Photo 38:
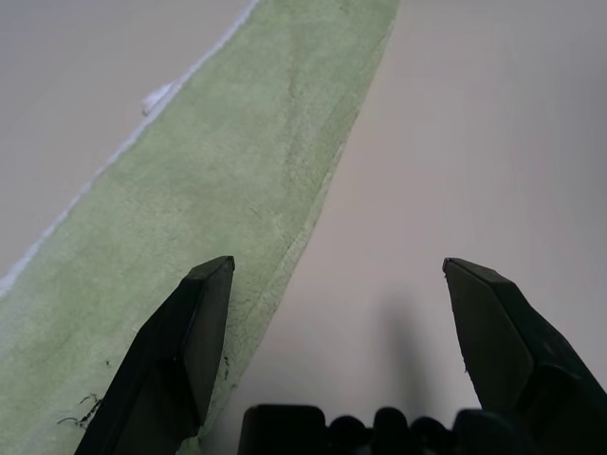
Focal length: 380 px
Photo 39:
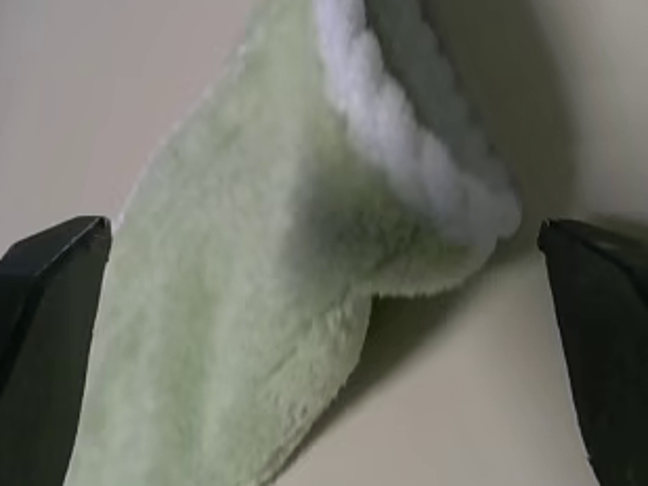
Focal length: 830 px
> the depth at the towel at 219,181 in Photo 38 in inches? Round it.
8 in.
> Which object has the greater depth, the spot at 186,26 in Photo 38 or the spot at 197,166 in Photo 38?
The spot at 186,26 in Photo 38, by depth.
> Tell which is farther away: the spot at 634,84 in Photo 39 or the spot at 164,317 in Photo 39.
I'd go with the spot at 164,317 in Photo 39.
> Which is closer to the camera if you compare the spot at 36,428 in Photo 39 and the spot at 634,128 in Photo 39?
Pretty sure it's the spot at 36,428 in Photo 39.
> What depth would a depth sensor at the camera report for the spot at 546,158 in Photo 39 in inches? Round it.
I'd estimate 6 in.
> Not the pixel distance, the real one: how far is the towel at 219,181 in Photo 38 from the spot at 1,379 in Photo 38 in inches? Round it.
Close to 5 in.
